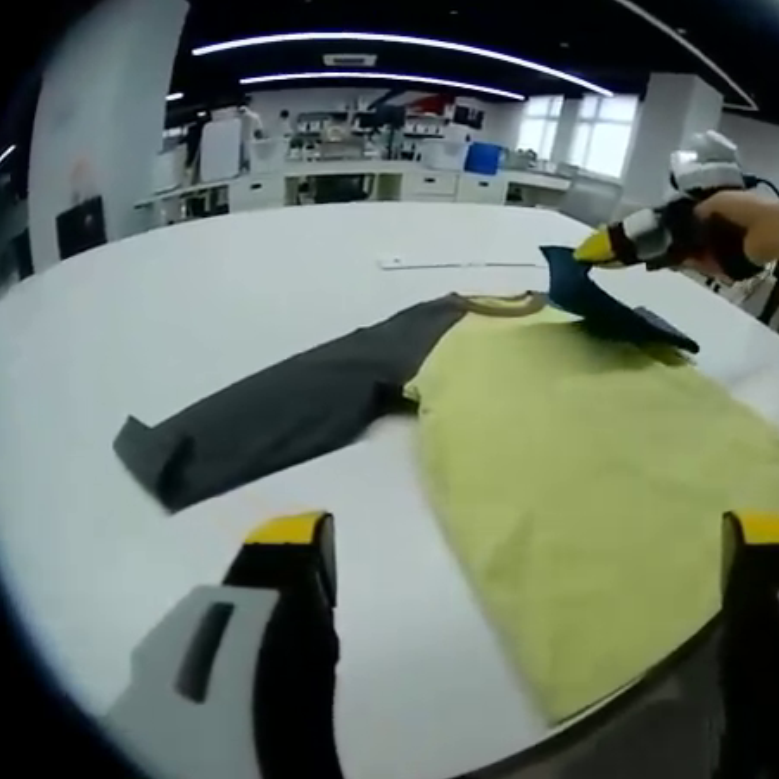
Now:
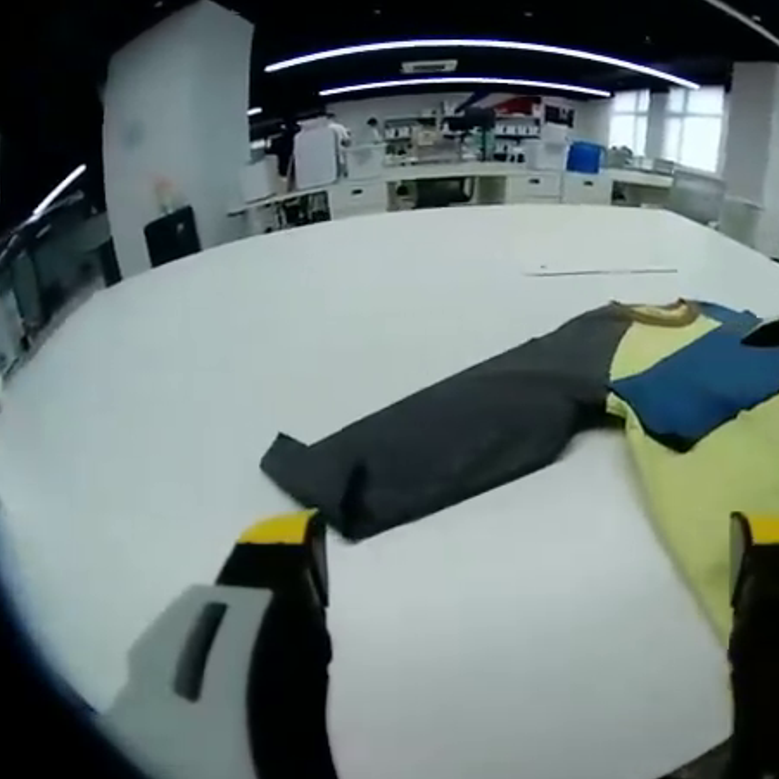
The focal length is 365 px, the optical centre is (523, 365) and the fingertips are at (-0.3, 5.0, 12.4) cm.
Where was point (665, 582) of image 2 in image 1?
[442, 571]
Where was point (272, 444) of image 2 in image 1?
[122, 427]
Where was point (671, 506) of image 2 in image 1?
[457, 494]
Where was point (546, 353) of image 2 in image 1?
[368, 341]
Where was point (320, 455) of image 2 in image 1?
[157, 435]
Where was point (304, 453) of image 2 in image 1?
[147, 434]
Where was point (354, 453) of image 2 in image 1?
[182, 434]
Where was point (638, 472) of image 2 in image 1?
[423, 457]
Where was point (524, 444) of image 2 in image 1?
[321, 427]
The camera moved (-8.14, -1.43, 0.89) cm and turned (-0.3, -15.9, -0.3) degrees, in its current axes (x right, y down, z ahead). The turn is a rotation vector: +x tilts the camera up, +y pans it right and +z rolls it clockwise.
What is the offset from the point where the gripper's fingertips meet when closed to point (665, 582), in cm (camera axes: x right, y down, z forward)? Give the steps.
In image 1: (442, 571)
Lens distortion: too large to triangulate
Depth ≈ 17.7 cm
Right of the camera ≈ 8.5 cm
Down from the camera ≈ 12.9 cm
From the fingertips = (right, down, depth) − fingertips = (8.5, 12.9, 17.7) − (-0.3, 5.0, 12.4) = (8.8, 7.9, 5.3) cm
Would closing now pinch that exact spot? no
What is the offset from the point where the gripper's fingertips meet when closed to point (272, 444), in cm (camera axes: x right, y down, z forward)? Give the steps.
In image 1: (122, 427)
Lens distortion: too large to triangulate
Depth ≈ 24.7 cm
Right of the camera ≈ -21.0 cm
Down from the camera ≈ 6.6 cm
From the fingertips = (right, down, depth) − fingertips = (-21.0, 6.6, 24.7) − (-0.3, 5.0, 12.4) = (-20.7, 1.6, 12.3) cm
Would closing now pinch that exact spot? no
